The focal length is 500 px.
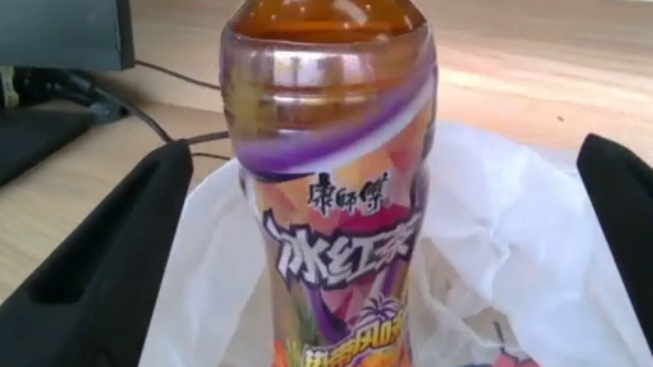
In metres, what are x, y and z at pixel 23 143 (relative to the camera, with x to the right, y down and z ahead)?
(-0.278, -0.037, 0.473)

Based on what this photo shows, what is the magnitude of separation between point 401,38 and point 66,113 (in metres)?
0.49

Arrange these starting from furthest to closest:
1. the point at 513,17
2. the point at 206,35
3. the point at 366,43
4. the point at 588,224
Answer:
the point at 206,35, the point at 513,17, the point at 588,224, the point at 366,43

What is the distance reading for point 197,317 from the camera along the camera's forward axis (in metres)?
0.21

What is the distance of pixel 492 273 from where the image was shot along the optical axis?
0.27 m

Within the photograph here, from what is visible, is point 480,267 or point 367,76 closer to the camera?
point 367,76

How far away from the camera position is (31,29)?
0.37 meters

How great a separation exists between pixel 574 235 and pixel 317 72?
18.7 centimetres

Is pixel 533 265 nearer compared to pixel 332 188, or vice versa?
pixel 332 188

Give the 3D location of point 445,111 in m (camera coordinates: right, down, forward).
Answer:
(0.101, -0.061, 0.421)

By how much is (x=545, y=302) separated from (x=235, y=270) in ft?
0.51

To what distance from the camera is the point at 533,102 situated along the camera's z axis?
0.39m

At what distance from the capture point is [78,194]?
41.5cm

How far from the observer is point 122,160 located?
46.0cm

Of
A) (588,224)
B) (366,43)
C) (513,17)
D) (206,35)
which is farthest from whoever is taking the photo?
(206,35)

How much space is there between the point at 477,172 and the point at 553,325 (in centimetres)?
8.6

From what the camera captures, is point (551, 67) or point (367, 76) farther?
point (551, 67)

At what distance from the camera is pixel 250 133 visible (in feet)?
0.45

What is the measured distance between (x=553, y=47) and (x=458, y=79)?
0.07 metres

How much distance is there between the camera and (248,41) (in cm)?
13.2

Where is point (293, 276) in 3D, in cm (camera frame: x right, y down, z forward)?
(-1.0, 2.9, 15.6)

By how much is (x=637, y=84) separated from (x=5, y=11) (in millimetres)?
462

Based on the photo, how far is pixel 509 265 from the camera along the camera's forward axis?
26.2cm
